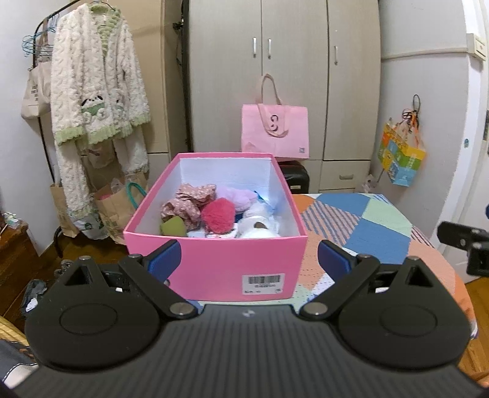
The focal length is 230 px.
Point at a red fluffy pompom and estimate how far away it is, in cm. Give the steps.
Position in the image: (218, 215)
Edge pixels: (200, 216), (235, 216)
Size in the image = 235 − 200 = 35 px
Physical size ≈ 5.8 cm
Distance from the camera = focal length × physical size / size in the image = 230 × 5.8 / 35 = 38.1 cm
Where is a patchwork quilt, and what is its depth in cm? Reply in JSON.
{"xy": [376, 226], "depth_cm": 41.9}
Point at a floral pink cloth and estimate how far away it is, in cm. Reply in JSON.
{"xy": [189, 203], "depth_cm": 35.9}
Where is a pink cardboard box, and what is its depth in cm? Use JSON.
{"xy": [232, 263], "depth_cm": 23.8}
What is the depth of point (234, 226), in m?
0.38
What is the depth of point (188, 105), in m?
1.09
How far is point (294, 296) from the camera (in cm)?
28.1
